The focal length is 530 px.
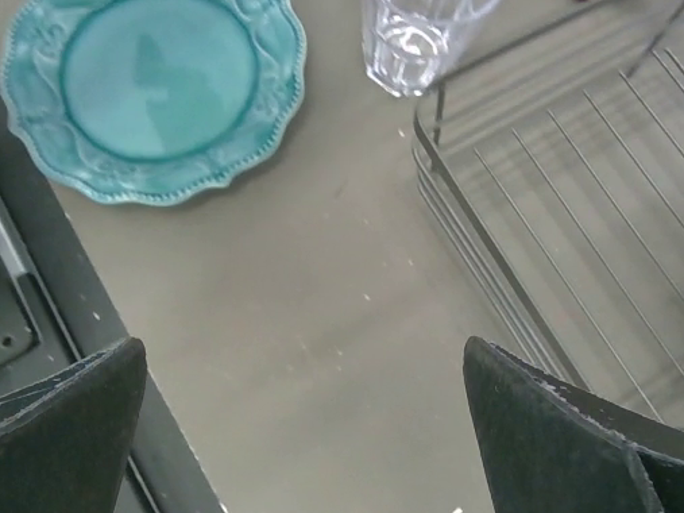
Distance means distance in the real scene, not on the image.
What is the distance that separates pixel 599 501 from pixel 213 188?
1.037 feet

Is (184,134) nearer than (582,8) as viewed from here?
Yes

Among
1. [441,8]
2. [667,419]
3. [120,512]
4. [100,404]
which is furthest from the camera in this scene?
[441,8]

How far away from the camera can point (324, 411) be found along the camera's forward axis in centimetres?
32.6

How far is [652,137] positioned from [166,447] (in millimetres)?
396

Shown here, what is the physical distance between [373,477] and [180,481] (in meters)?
0.119

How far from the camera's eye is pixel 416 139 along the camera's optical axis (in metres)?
0.375

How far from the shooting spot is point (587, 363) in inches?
13.55

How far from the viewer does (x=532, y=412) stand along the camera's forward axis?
0.105 m

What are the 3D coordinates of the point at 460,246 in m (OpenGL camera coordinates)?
(0.079, 0.007, -0.359)

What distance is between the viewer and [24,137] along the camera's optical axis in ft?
1.085

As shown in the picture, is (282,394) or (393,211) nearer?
(282,394)

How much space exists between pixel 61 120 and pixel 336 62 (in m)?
0.194

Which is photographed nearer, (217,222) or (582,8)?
(217,222)

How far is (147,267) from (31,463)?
269mm

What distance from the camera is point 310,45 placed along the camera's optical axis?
0.391m

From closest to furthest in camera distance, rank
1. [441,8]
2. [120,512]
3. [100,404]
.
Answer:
[100,404] < [120,512] < [441,8]

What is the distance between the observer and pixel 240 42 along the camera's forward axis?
0.375 meters

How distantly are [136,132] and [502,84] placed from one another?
0.261 metres

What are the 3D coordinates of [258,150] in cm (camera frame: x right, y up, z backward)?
(-5.4, 6.8, -34.0)

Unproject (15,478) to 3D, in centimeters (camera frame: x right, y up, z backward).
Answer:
(-5.2, -3.5, -7.9)

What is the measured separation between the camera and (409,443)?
0.324m

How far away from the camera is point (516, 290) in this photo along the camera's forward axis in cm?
33.9
